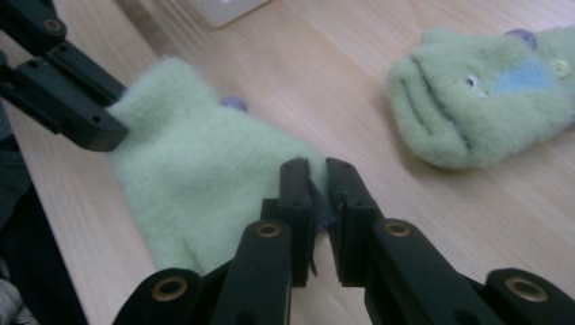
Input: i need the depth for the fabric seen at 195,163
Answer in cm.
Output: The z-distance from the camera to the fabric seen at 195,163 is 10.7 cm.
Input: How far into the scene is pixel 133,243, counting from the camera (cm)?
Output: In camera coordinates, pixel 133,243 has a depth of 14.4 cm.
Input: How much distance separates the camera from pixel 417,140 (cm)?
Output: The camera sees pixel 417,140 at a depth of 14.1 cm.
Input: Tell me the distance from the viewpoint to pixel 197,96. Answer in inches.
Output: Measured from the camera, pixel 197,96 is 4.9 in away.
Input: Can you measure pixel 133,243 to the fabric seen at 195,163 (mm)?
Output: distance from pixel 133,243 to the fabric seen at 195,163 is roughly 68 mm
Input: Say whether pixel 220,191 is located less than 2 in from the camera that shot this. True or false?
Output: False
